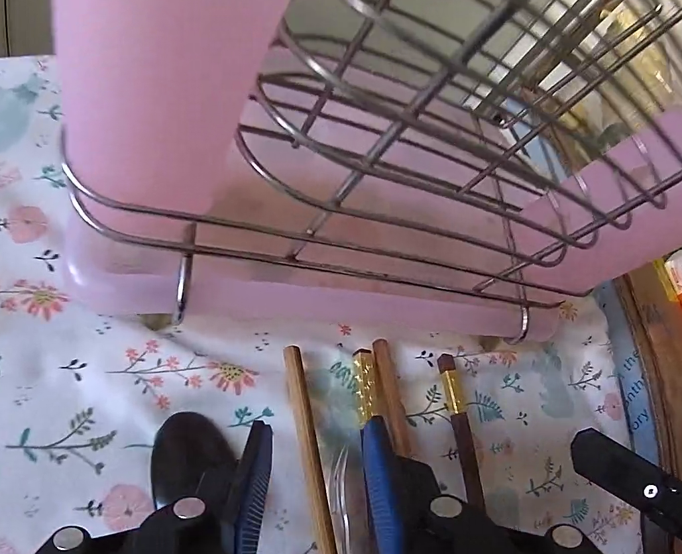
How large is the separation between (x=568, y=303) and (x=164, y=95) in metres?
0.295

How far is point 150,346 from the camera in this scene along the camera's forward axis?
147 mm

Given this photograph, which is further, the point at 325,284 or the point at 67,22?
the point at 325,284

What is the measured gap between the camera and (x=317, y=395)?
17.1cm

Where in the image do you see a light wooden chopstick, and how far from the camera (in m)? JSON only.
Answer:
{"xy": [313, 473], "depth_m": 0.150}

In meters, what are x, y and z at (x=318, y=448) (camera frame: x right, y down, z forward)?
(-0.009, 0.070, 0.155)

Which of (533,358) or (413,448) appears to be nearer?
(413,448)

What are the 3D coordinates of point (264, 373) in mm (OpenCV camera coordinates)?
(-31, 39, 162)

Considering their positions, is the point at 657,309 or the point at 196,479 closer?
the point at 196,479

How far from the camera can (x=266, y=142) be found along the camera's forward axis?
17.2cm

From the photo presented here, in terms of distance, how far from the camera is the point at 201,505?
0.238ft

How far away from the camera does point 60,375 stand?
12.8 cm

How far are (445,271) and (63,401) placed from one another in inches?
6.85

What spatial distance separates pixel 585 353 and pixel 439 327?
172 mm

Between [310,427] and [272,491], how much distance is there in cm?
3.1

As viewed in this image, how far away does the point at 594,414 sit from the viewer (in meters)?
0.252

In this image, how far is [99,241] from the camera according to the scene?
12.5cm

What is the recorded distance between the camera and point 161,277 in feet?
0.431
